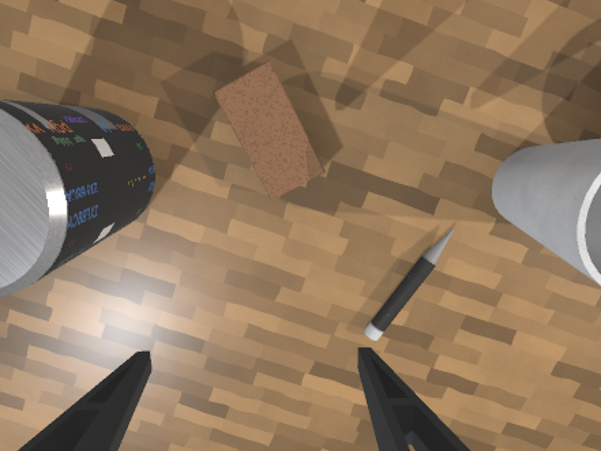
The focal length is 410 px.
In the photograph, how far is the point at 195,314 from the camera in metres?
0.27

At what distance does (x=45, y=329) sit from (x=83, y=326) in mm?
26

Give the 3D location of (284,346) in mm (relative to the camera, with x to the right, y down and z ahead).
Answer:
(-11, 81, 275)

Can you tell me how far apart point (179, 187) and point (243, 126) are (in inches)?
2.37

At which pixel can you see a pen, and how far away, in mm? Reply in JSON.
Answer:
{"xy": [405, 289], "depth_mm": 258}

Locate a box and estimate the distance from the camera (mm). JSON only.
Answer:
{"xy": [269, 130], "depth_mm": 220}

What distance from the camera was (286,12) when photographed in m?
0.23

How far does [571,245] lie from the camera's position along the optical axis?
0.17 metres

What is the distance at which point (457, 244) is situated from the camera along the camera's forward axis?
26.2cm

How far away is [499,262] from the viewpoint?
0.871 feet

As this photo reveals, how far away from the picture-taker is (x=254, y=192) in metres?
0.25

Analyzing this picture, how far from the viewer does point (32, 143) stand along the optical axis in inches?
5.33

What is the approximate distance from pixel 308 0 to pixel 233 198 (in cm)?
11.9

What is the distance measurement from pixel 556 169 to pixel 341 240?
118 mm

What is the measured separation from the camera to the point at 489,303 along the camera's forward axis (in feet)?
0.89

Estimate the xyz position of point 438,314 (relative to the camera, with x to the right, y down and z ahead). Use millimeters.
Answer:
(89, 58, 273)
